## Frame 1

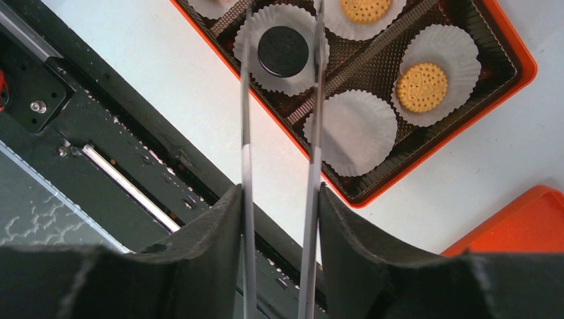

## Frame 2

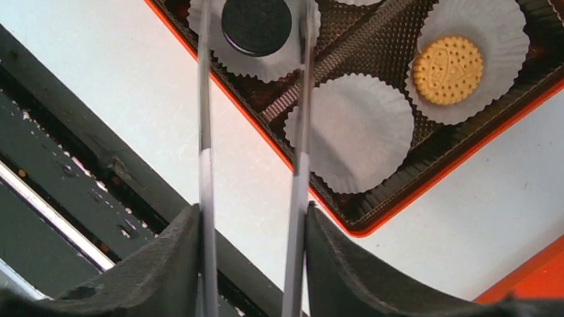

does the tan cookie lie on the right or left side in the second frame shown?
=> Right.
